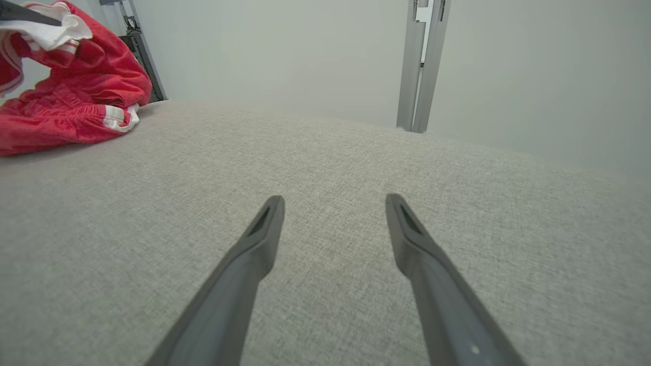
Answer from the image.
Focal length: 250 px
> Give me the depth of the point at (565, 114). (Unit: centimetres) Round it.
44 centimetres.
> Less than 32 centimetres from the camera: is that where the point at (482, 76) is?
No.
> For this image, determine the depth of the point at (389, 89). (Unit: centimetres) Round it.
59 centimetres.
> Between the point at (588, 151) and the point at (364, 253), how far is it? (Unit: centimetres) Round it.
58 centimetres.
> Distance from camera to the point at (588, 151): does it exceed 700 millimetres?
No.
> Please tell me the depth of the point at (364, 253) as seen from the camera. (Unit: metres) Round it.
0.13 metres.
